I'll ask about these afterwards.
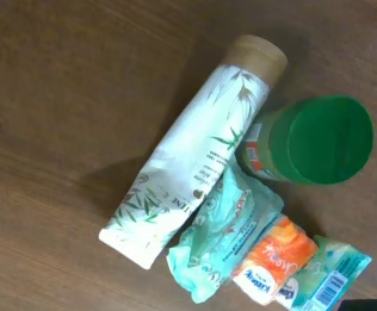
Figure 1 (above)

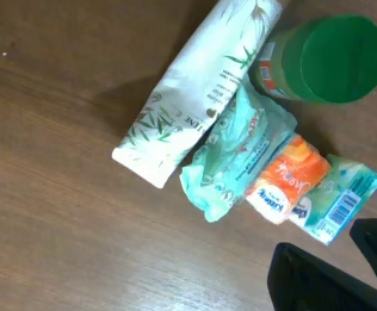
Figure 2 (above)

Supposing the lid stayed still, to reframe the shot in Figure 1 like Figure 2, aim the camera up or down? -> Down
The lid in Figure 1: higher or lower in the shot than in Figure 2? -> Lower
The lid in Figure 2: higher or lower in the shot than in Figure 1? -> Higher
